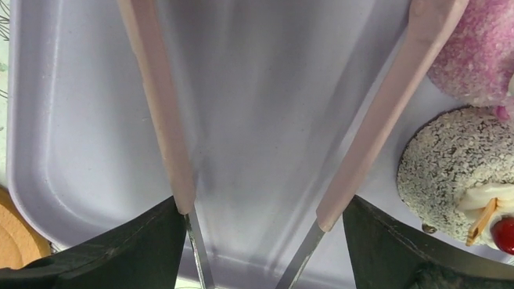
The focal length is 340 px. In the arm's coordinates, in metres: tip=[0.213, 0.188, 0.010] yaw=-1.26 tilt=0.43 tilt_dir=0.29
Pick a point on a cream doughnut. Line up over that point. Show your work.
Cream doughnut: at (474, 160)
Spot straight below the gripper: (265, 196)
Gap right in the picture ≈ 0.073 m
Gap up in the picture ≈ 0.030 m
Picture right, in the arm's axes = (cos(yaw), sin(yaw)) = (cos(-1.26), sin(-1.26)) = (0.306, -0.952)
Picture up, in the arm's axes = (-sin(yaw), cos(yaw)) = (0.952, 0.306)
Move = gap right × picture right + gap up × picture up = 0.073 × (0.306, -0.952) + 0.030 × (0.952, 0.306) = (0.051, -0.060) m
New position = tip + move = (0.213, 0.188) + (0.051, -0.060) = (0.264, 0.128) m
Length of the move = √(0.051² + (-0.060)²) = 0.079 m
Lined up before moving (within 0.02 m)? 0.079 ≥ 0.02, so no
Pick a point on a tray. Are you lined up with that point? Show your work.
Tray: at (281, 55)
Spot straight below the gripper: (265, 196)
Gap right in the picture ≈ 0.006 m
Gap up in the picture ≈ 0.062 m
Picture right, in the arm's axes = (cos(yaw), sin(yaw)) = (cos(-1.26), sin(-1.26)) = (0.306, -0.952)
Picture up, in the arm's axes = (-sin(yaw), cos(yaw)) = (0.952, 0.306)
Move = gap right × picture right + gap up × picture up = 0.006 × (0.306, -0.952) + 0.062 × (0.952, 0.306) = (0.061, 0.013) m
New position = tip + move = (0.213, 0.188) + (0.061, 0.013) = (0.274, 0.201) m
Length of the move = √(0.061² + 0.013²) = 0.062 m
Lined up (within 0.02 m)? 0.062 ≥ 0.02, so no
